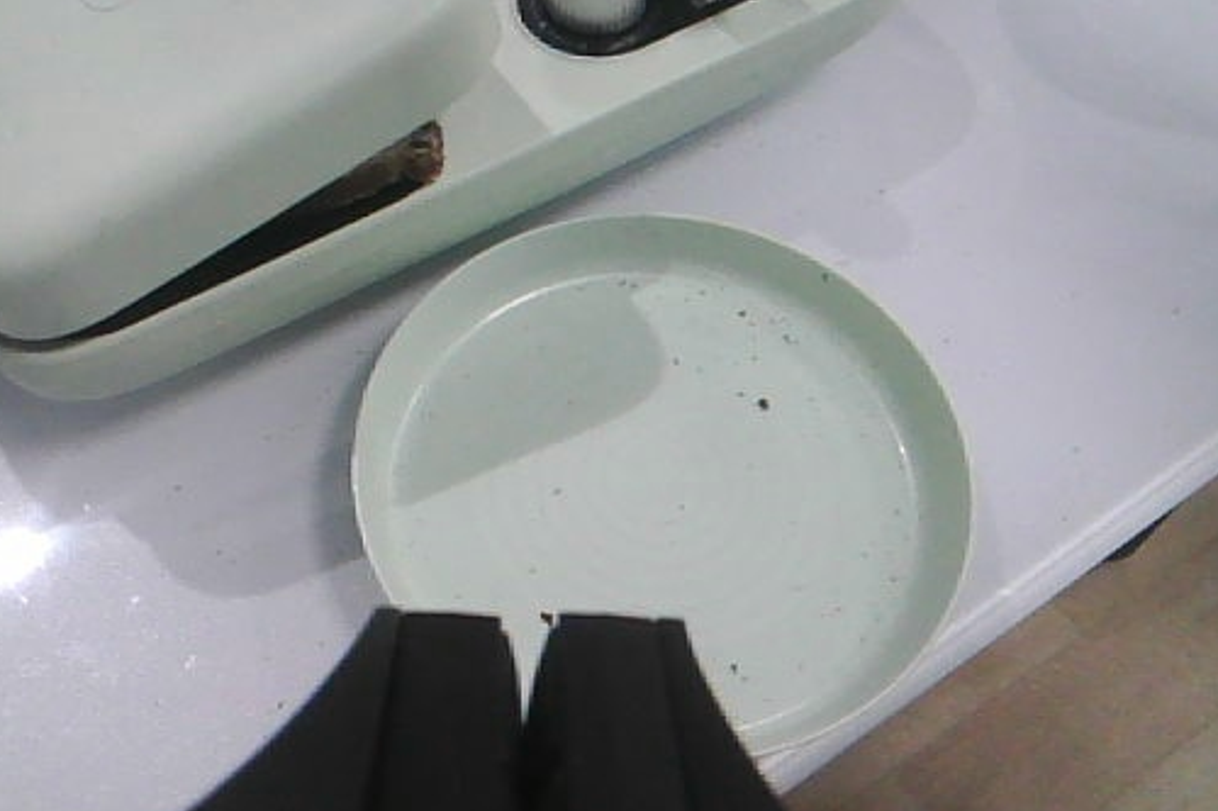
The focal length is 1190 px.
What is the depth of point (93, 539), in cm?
36.1
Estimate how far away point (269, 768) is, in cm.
8.6
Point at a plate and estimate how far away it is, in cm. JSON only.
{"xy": [634, 415], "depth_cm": 38.3}
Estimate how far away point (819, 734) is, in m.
0.313
